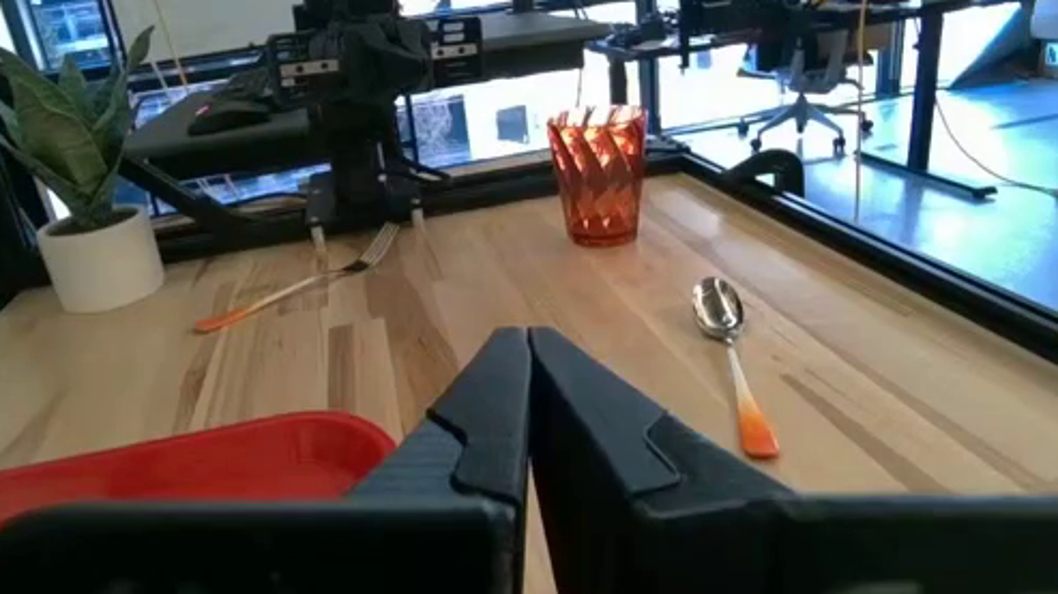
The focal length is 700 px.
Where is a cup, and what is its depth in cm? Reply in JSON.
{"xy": [593, 134], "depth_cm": 61.1}
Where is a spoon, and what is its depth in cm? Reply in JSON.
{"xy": [717, 305], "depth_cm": 48.0}
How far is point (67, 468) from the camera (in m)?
0.371
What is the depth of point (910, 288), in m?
0.491
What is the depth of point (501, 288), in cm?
57.3
